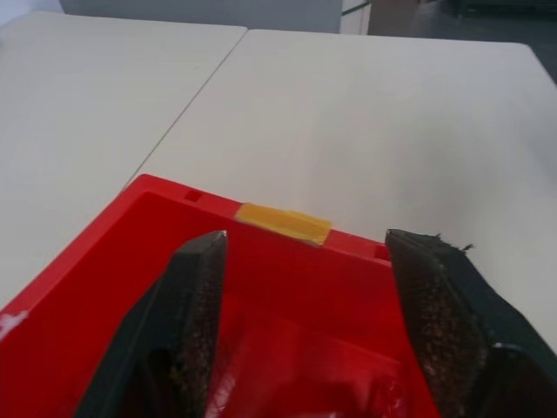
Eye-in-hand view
How far from the camera would you say the spot at x=22, y=18 is?
Options: 63 cm | 30 cm
63 cm

Between the spot at x=426, y=320 and the spot at x=399, y=222, which is nearer the lens?
Options: the spot at x=426, y=320 | the spot at x=399, y=222
the spot at x=426, y=320

Taking the spot at x=132, y=233 as the reference, how far behind it is the spot at x=285, y=185 in depth?
Options: 8 cm | 20 cm | 33 cm | 12 cm
12 cm

Work out which of the spot at x=219, y=275 and the spot at x=214, y=198 is closer to the camera.
Options: the spot at x=219, y=275 | the spot at x=214, y=198
the spot at x=219, y=275

I want to know how far the spot at x=399, y=222 is from the spot at x=285, y=185.
Options: 9 cm | 6 cm
9 cm

